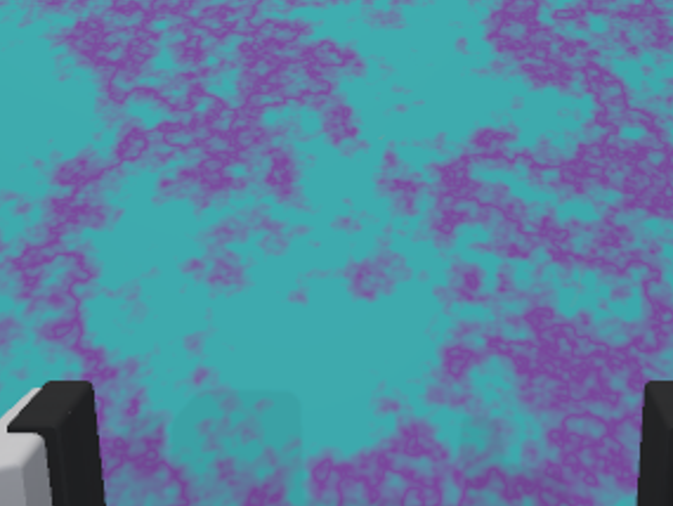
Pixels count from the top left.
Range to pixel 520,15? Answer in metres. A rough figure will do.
The depth is 0.44 metres.
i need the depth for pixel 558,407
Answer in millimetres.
Roughly 314 millimetres.
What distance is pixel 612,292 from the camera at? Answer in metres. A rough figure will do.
I'd say 0.34 metres.
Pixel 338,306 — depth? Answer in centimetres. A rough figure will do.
34 centimetres or so.
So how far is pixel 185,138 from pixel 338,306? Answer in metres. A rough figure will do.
Close to 0.11 metres.
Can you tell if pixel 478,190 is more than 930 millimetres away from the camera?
no
